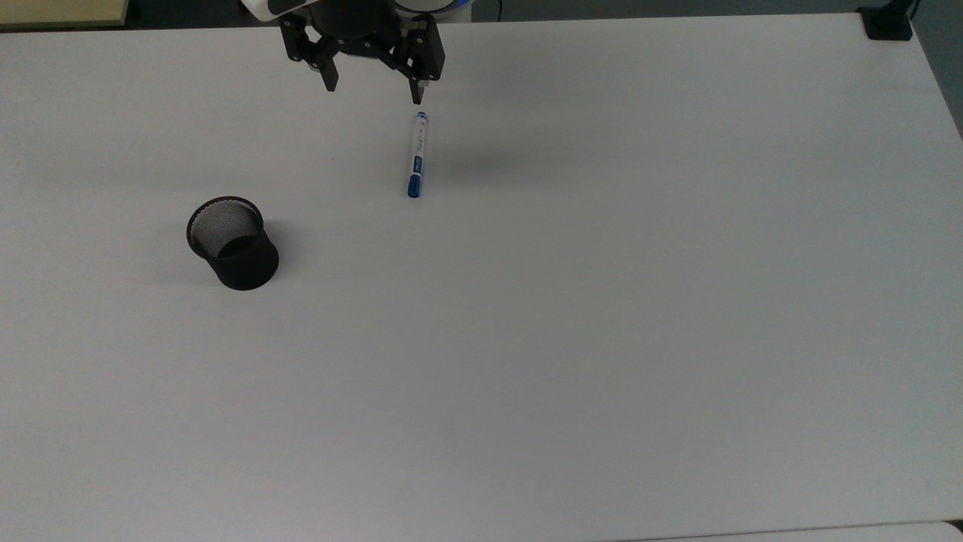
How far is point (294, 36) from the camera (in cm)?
62.4
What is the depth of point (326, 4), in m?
0.541
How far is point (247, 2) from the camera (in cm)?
49.7
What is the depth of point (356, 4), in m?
0.542
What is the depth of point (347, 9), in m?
0.543
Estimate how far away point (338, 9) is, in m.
0.544
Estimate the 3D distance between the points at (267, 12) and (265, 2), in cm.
0.9
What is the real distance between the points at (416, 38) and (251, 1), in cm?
15.0
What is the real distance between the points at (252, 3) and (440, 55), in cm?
19.5
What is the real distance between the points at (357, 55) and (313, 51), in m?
0.052
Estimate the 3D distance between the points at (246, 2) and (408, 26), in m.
0.151
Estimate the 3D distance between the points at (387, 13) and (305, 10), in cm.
8.8
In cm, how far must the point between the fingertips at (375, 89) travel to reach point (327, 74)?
5.0
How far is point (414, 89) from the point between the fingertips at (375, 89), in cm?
5.5
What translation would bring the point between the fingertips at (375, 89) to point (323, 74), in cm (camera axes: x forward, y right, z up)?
-2.5, -4.8, 0.8
